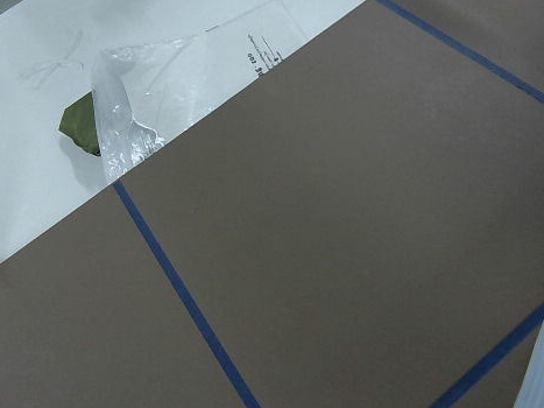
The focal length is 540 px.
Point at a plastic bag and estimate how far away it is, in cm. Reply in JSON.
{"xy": [155, 90], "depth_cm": 82.3}
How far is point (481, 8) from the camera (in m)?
0.640
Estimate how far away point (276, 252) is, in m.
0.530
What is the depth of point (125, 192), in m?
0.622
